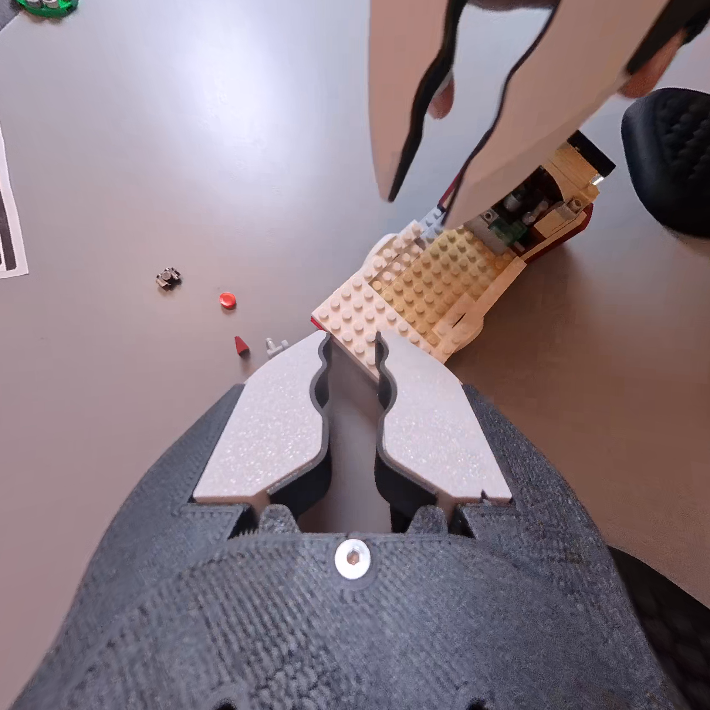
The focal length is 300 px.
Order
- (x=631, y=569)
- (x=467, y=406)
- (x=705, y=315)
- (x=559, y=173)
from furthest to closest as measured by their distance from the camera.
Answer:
(x=705, y=315)
(x=631, y=569)
(x=559, y=173)
(x=467, y=406)

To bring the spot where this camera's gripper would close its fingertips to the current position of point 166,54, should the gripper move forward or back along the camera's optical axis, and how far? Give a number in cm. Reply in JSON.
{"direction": "forward", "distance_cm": 3.6}

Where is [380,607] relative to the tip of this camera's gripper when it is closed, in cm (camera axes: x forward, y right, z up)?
(-10.0, 0.4, -4.7)

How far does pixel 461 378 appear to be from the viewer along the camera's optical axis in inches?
6.98

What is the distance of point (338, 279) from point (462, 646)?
159 millimetres

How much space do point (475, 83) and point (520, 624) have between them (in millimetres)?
315

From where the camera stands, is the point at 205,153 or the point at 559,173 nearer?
the point at 559,173

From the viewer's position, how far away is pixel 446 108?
13.2 cm

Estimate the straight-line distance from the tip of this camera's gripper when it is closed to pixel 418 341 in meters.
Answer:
0.032

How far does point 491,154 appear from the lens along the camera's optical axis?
91mm

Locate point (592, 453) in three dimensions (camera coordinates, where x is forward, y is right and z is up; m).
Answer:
(0.184, 0.147, -0.061)

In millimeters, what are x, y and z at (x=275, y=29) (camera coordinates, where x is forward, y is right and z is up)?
(200, -53, 219)

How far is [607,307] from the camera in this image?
209 mm

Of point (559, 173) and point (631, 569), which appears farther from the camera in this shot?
point (631, 569)

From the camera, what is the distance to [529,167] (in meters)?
0.092

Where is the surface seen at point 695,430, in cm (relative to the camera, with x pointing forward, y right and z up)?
(20.3, 23.2, -5.2)

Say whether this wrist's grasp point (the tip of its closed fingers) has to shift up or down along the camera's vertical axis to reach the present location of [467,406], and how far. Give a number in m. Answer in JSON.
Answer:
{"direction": "down", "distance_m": 0.024}

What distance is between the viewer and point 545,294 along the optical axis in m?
0.201

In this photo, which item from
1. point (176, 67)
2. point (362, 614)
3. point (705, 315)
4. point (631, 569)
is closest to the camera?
point (362, 614)

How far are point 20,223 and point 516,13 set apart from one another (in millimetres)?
391

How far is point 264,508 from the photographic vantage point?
0.063 m

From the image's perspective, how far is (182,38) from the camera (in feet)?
0.604

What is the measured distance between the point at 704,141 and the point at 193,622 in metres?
0.411

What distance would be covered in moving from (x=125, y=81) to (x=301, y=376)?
8.38 inches

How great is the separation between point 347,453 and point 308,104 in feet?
0.719

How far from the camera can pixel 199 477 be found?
6.7 centimetres
